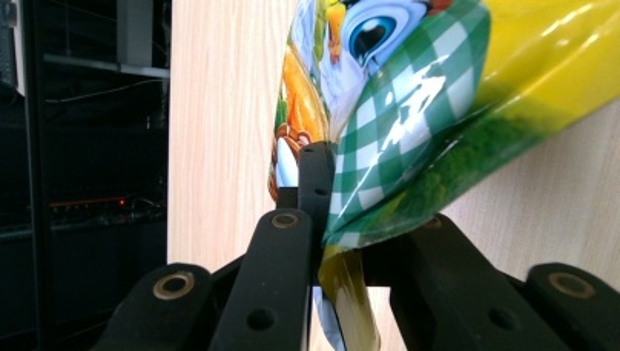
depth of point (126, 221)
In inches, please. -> Roughly 70.1 inches.
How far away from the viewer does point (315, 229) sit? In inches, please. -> Roughly 3.4 inches.
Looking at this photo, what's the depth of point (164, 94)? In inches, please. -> Roughly 74.9 inches.
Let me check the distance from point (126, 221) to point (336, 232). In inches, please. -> Roughly 78.2 inches.
